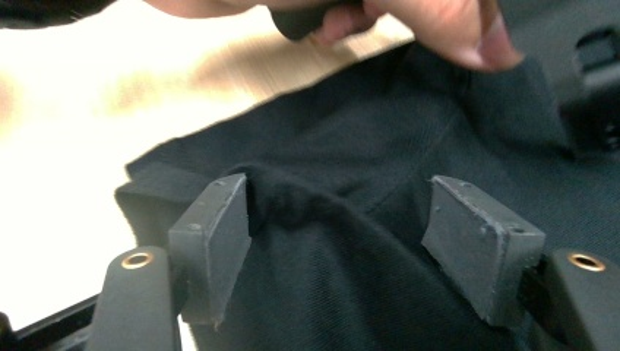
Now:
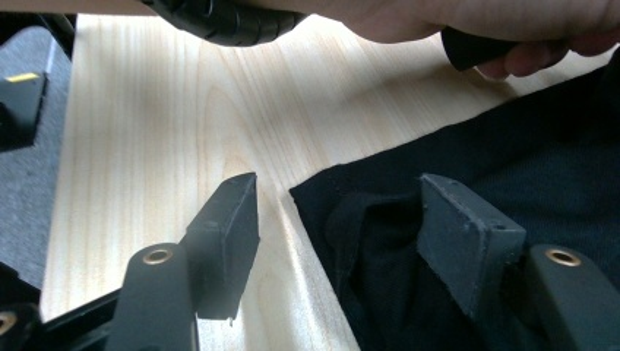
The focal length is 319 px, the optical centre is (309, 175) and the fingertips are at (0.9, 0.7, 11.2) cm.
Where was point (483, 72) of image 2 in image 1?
[320, 39]
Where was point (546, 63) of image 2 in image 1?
[351, 25]
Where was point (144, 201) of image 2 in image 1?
out of view
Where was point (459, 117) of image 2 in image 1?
[300, 84]
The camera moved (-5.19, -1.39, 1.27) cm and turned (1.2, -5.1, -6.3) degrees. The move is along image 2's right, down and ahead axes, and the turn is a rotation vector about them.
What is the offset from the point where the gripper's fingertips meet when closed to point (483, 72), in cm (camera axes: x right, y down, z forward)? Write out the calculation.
In image 1: (320, 39)
Lens distortion: small
Corrected for the turn = (320, 39) rotated by (-1.2, 5.1, 6.3) degrees = (363, 49)
Shift in x = 363 - 483 = -120 px
Pixels from centre = 363 - 309 = 54 px
Depth = (focal length * move right - pixels from centre * move ahead) / shift = (319 * (-5.19) - 54 * 1.27) / (-120) = (-1655.61 - 68.58) / (-120) = -1724.19 / (-120) = 14.4 cm
Right of the camera = (x - centre x) * depth / focal length = (483 - 309) * 14.4 / 319 = 7.9 cm
Down from the camera = (y - centre y) * depth / focal length = (72 - 175) * 14.4 / 319 = -4.6 cm
Offset = (right, down, depth) - fingertips = (7.9, -4.6, 14.4) - (0.9, 0.7, 11.2) = (7.0, -5.3, 3.2) cm
Between the fingers? no
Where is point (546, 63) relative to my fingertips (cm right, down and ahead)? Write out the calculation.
In image 1: (351, 25)
Lens distortion: small
Corrected for the turn = (351, 25) rotated by (-1.2, 5.1, 6.3) degrees = (396, 38)
Shift in x = 396 - 546 = -150 px
Pixels from centre = 396 - 309 = 87 px
Depth = (focal length * move right - pixels from centre * move ahead) / shift = (319 * (-5.19) - 87 * 1.27) / (-150) = (-1655.61 - 110.49) / (-150) = -1766.1 / (-150) = 11.8 cm
Right of the camera = (x - centre x) * depth / focal length = (546 - 309) * 11.8 / 319 = 8.8 cm
Down from the camera = (y - centre y) * depth / focal length = (63 - 175) * 11.8 / 319 = -4.1 cm
Offset = (right, down, depth) - fingertips = (8.8, -4.1, 11.8) - (0.9, 0.7, 11.2) = (7.9, -4.8, 0.6) cm
Between the fingers? no
